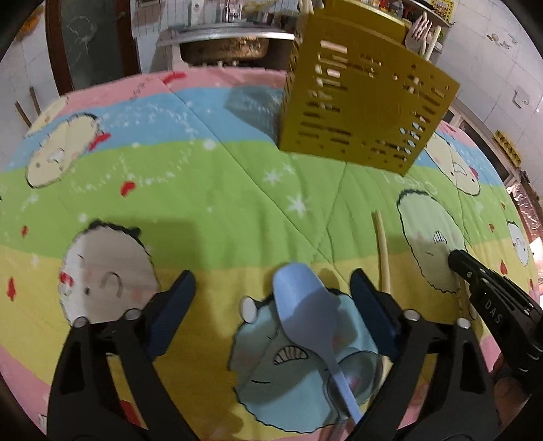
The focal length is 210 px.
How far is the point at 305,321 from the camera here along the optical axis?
10.8cm

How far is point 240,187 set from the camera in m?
0.159

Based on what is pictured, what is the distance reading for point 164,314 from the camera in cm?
7.0

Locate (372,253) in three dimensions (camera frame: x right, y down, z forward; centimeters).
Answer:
(7.5, 2.8, 14.1)

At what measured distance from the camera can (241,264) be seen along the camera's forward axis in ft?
0.422

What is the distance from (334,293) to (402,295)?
0.058m

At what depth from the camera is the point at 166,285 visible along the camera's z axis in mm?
114

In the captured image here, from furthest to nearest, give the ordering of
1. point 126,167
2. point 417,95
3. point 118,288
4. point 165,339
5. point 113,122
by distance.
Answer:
1. point 113,122
2. point 126,167
3. point 417,95
4. point 118,288
5. point 165,339

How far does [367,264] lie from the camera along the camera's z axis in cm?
13.6

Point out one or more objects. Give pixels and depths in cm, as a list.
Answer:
- light blue spoon (305, 311): 11.0 cm

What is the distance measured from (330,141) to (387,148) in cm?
6.2

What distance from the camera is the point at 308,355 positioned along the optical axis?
0.102 meters

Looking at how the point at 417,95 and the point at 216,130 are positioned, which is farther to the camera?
the point at 216,130

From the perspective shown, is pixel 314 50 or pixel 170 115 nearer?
pixel 314 50

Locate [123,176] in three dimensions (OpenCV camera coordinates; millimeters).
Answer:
(-130, -34, 149)

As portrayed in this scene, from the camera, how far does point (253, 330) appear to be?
108 mm

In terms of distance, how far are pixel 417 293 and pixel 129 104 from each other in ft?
1.262

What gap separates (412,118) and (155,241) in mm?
236
